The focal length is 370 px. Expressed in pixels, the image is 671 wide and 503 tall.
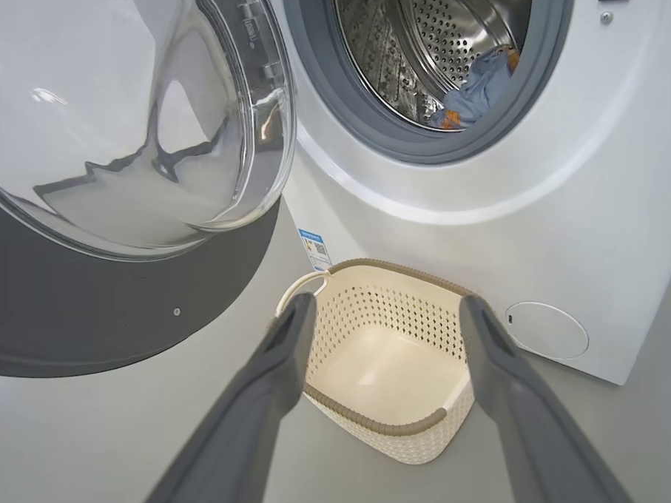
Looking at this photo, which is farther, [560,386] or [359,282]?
[359,282]

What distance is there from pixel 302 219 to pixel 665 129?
52.4 cm

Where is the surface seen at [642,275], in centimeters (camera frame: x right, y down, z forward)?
(28.8, 2.3, 30.5)

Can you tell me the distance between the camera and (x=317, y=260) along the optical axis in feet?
2.389

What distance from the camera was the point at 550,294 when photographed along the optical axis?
1.280ft

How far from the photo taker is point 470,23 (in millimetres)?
568

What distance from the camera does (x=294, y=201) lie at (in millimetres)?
643

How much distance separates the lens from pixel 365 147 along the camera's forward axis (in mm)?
477

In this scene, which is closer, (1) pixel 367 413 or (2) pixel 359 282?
(1) pixel 367 413

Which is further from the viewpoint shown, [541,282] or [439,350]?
[439,350]

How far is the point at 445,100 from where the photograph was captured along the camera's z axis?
48.1 centimetres

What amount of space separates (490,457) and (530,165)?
33.2cm

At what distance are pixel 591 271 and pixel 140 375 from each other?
73.9 centimetres

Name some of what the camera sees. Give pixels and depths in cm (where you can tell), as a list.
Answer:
- basket [378,424]
- small blue label [314,248]: 70.4 cm
- steel drum [451,39]: 58.9 cm

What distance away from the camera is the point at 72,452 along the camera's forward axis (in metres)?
0.602

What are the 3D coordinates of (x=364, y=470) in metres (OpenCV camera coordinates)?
(0.036, 0.265, 0.438)

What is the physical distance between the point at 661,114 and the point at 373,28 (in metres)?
0.484

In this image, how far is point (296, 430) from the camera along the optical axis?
0.509m
